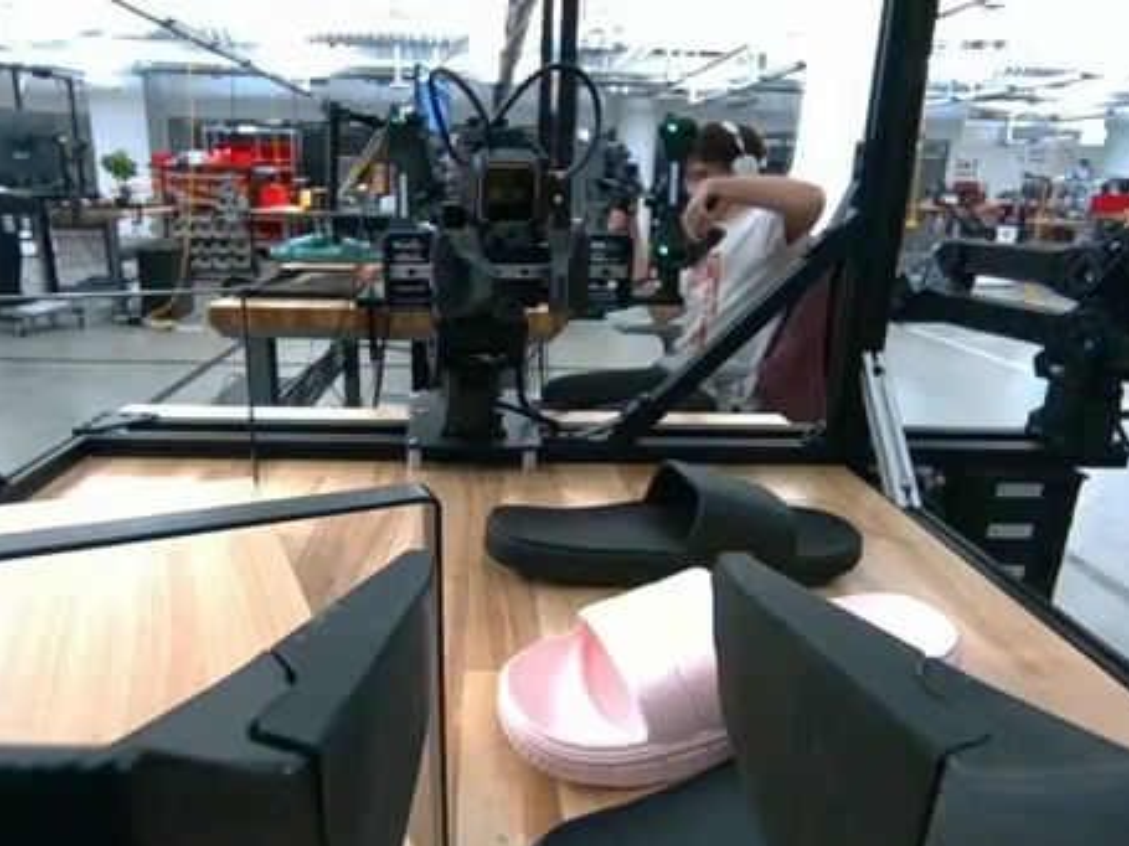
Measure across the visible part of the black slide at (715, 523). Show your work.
Real size: about 26.4 cm
Endpoints: (487, 523), (847, 523)
Size in the image = 847 - 487 = 360 px
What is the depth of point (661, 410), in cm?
77.2
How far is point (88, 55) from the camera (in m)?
4.67
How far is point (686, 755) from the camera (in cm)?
35.3
